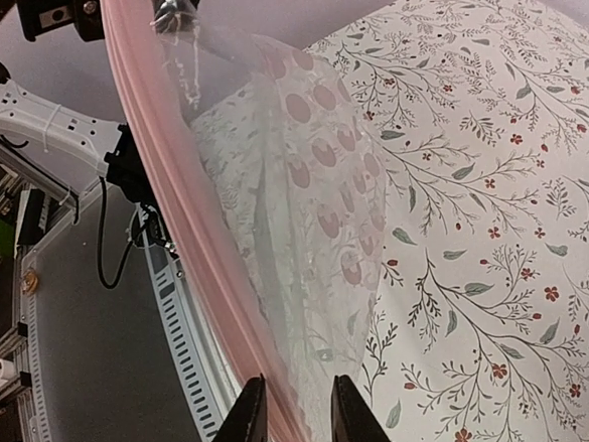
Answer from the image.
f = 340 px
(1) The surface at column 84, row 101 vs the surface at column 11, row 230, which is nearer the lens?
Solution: surface at column 84, row 101
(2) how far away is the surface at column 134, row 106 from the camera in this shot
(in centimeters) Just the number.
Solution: 8.0
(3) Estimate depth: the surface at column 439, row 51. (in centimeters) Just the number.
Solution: 47.1
